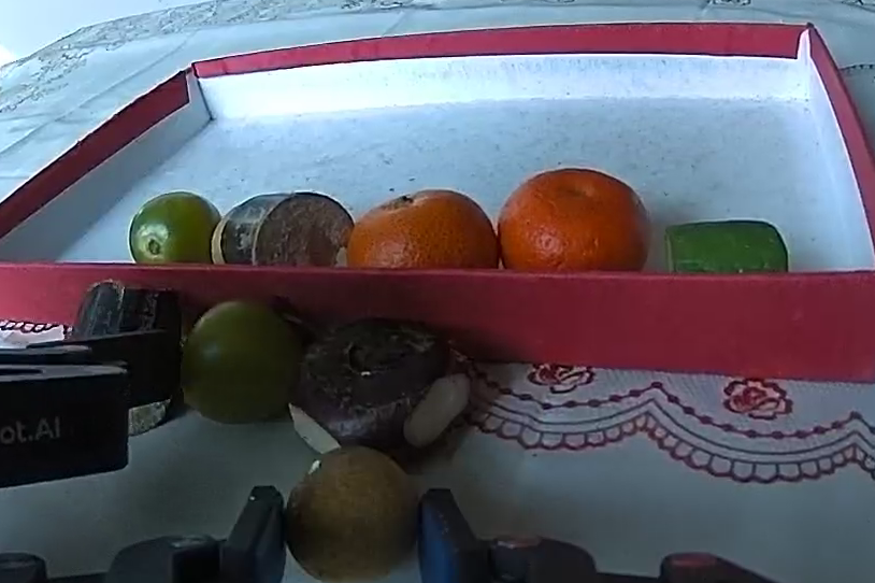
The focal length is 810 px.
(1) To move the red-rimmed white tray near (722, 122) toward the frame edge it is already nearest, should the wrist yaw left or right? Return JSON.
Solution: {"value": "left"}
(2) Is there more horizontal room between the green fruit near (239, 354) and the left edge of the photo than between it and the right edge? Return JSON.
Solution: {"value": "no"}
